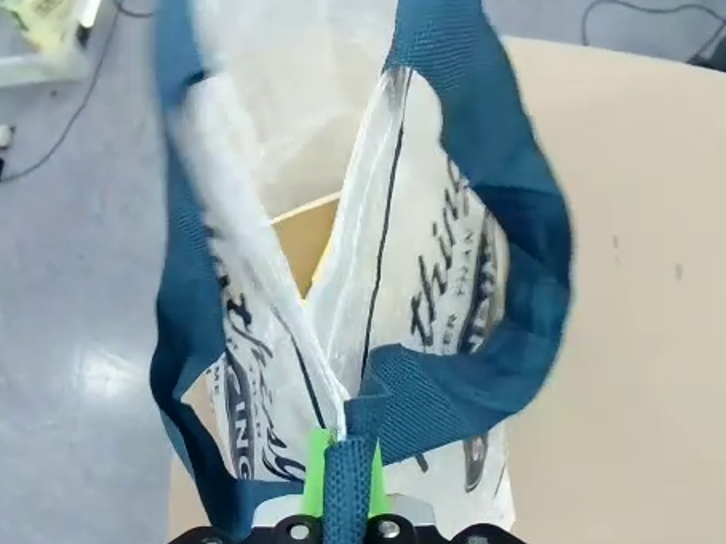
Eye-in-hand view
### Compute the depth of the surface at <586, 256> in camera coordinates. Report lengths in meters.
approx. 0.416 meters

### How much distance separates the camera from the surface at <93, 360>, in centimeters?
approx. 127.1 centimeters

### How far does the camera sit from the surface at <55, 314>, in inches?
approx. 51.1 inches

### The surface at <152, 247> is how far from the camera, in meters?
approx. 1.317 meters

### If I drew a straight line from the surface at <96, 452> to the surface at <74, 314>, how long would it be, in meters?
approx. 0.338 meters

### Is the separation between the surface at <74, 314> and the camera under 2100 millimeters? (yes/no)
yes

